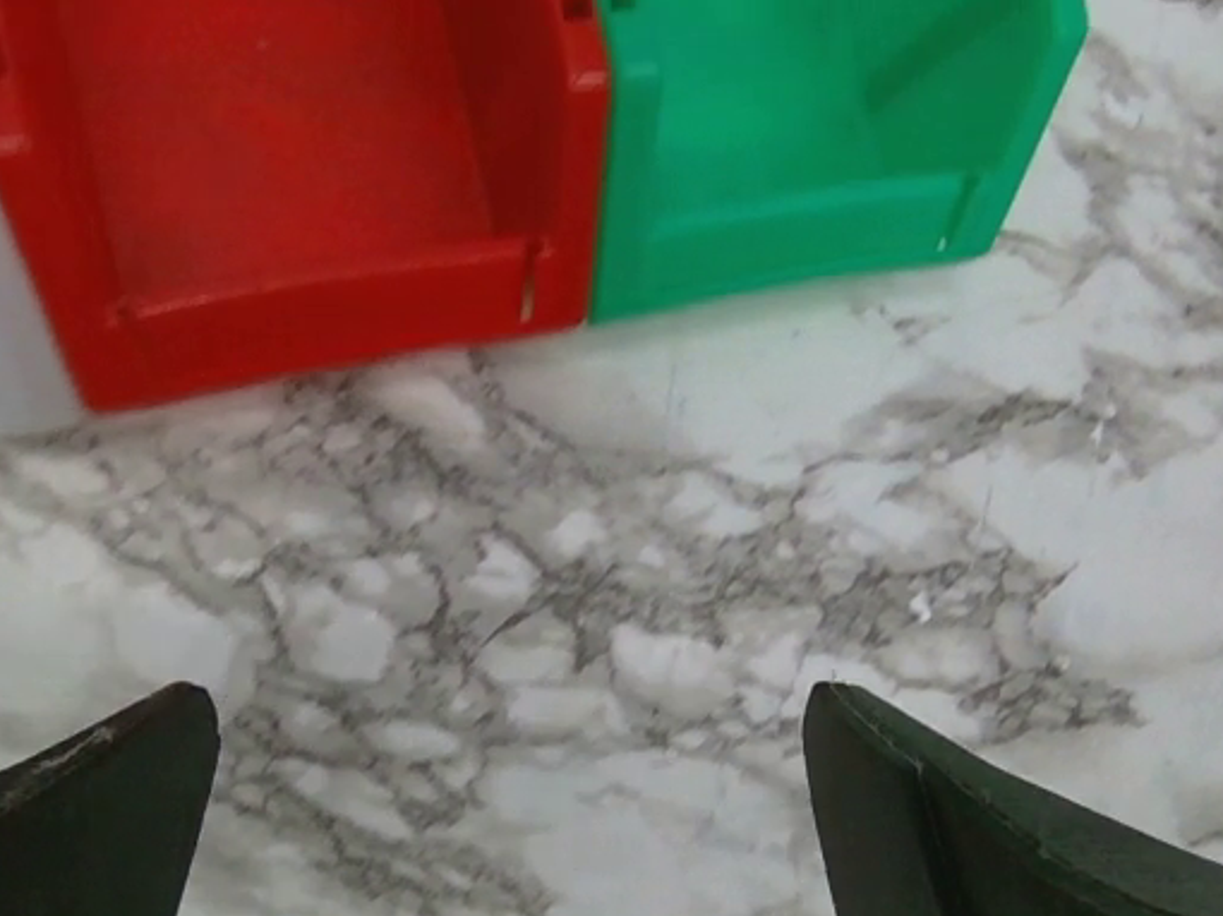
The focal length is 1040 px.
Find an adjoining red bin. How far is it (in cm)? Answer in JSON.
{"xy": [296, 161], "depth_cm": 27.1}
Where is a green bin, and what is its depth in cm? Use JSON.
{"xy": [826, 109], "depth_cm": 30.8}
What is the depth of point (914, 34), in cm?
28.1
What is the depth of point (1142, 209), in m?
0.341
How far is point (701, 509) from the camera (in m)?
0.302
